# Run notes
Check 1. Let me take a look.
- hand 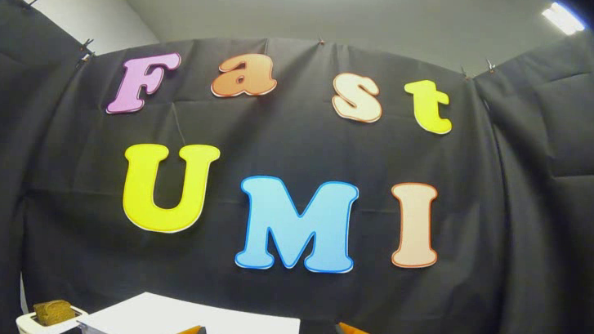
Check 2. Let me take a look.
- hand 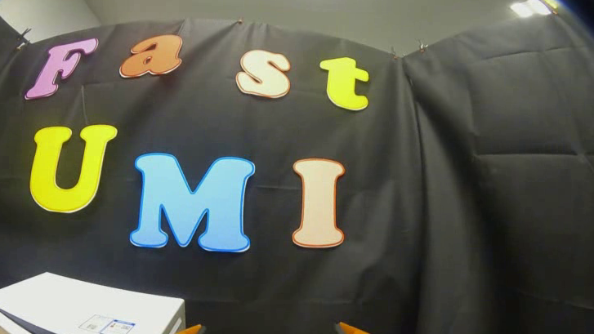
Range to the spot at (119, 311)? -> 31.3 cm
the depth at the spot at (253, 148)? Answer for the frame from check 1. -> 76.6 cm
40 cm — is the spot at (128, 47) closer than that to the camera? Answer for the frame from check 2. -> no
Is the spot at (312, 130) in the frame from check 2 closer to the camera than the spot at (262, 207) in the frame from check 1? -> no
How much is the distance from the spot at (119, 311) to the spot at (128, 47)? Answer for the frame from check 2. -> 93.8 cm
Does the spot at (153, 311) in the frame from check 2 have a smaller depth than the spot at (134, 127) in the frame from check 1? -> yes
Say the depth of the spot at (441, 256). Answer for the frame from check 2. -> 60.5 cm
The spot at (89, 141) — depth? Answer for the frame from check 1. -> 73.1 cm
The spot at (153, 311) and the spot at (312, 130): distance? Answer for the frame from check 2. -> 69.7 cm
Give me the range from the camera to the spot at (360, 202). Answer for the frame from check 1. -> 73.8 cm
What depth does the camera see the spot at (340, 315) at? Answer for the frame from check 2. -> 67.7 cm
